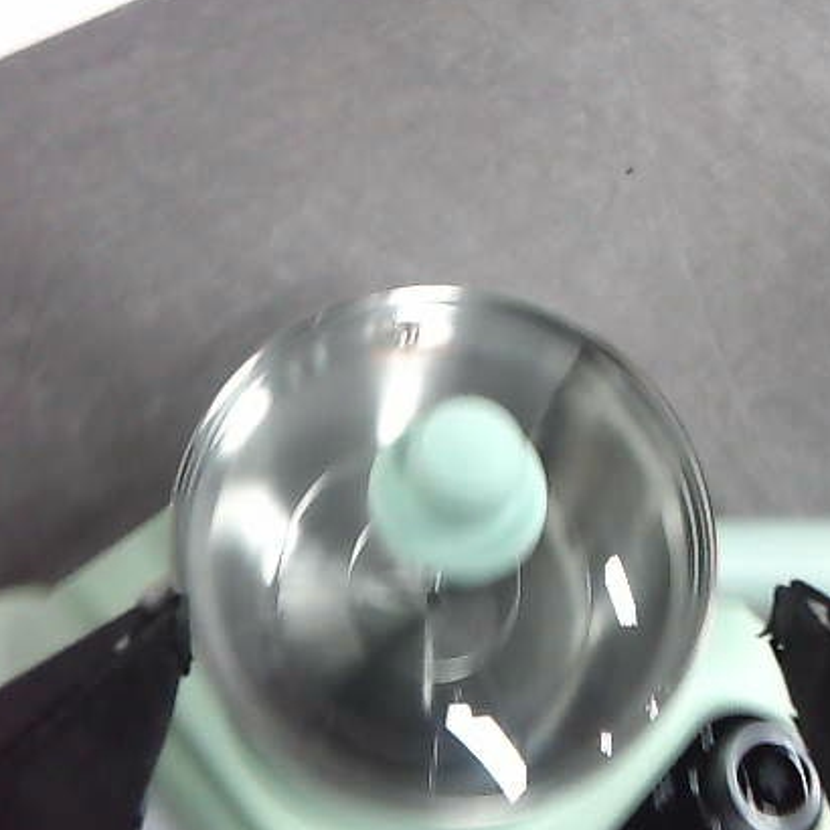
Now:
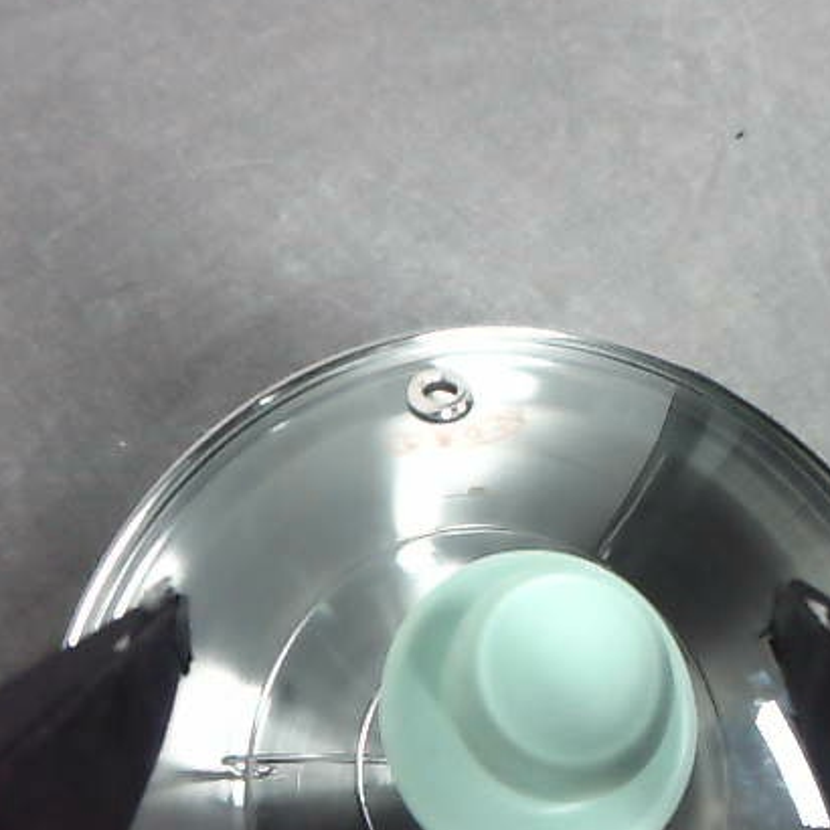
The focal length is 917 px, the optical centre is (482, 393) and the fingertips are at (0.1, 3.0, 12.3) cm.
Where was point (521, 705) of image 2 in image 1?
[447, 467]
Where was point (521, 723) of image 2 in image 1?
[447, 478]
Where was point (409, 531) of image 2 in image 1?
[387, 432]
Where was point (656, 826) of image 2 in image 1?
[524, 542]
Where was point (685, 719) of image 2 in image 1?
[537, 485]
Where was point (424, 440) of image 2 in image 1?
[391, 362]
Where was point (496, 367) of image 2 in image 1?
[437, 313]
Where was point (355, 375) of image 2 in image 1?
[346, 316]
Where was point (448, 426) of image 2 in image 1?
[406, 350]
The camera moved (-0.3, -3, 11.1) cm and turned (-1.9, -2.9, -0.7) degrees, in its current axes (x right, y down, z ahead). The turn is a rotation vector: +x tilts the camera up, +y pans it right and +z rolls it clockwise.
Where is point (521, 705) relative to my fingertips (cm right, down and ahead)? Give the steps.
Same point in image 1: (447, 467)
Lens distortion: small
Corrected for the turn = (447, 467) rotated by (1.9, 2.9, 0.7) degrees = (493, 436)
Disparity in y = 436 - 705 = -269 px
Pixels from centre = 436 - 393 = 43 px
Depth = (focal length * move down - pixels from centre * move ahead) / disparity = (917 * (-3) - 43 * 11.1) / (-269) = (-2751 - 477.3) / (-269) = -3228.3 / (-269) = 12.0 cm
Right of the camera = (x - centre x) * depth / focal length = (521 - 482) * 12.0 / 917 = 0.5 cm
Down from the camera = (y - centre y) * depth / focal length = (705 - 393) * 12.0 / 917 = 4.1 cm
Offset = (right, down, depth) - fingertips = (0.5, 4.1, 12.0) - (0.1, 3.0, 12.3) = (0.4, 1.1, -0.3) cm
Between the fingers? yes
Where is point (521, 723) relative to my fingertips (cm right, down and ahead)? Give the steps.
Same point in image 1: (447, 478)
Lens distortion: small
Corrected for the turn = (447, 478) rotated by (1.9, 2.9, 0.7) degrees = (493, 447)
Disparity in y = 447 - 723 = -276 px
Pixels from centre = 447 - 393 = 54 px
Depth = (focal length * move down - pixels from centre * move ahead) / disparity = (917 * (-3) - 54 * 11.1) / (-276) = (-2751 - 599.4) / (-276) = -3350.4 / (-276) = 12.1 cm
Right of the camera = (x - centre x) * depth / focal length = (521 - 482) * 12.1 / 917 = 0.5 cm
Down from the camera = (y - centre y) * depth / focal length = (723 - 393) * 12.1 / 917 = 4.4 cm
Offset = (right, down, depth) - fingertips = (0.5, 4.4, 12.1) - (0.1, 3.0, 12.3) = (0.4, 1.4, -0.2) cm
Between the fingers? maybe
